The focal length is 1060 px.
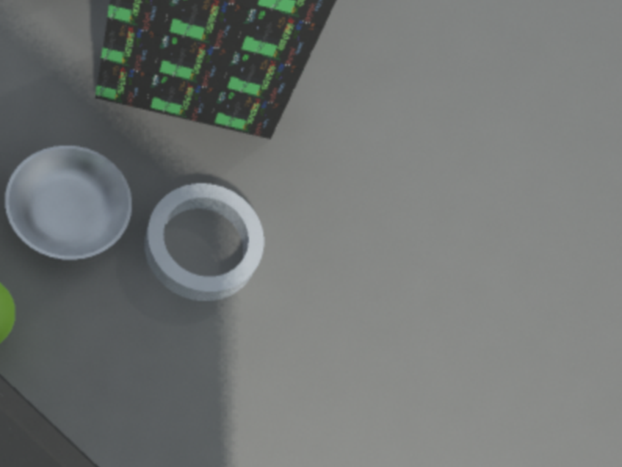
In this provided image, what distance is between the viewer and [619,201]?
1079mm

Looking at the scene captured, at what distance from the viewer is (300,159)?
3.291 feet

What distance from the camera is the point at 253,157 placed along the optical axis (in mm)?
990

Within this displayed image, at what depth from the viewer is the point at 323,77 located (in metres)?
1.048

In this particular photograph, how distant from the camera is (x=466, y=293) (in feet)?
3.250

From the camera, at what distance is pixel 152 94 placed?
0.955 metres

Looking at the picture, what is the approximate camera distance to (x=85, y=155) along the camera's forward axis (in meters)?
0.925

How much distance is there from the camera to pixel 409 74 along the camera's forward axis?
107.7 cm

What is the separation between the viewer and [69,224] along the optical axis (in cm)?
90.9
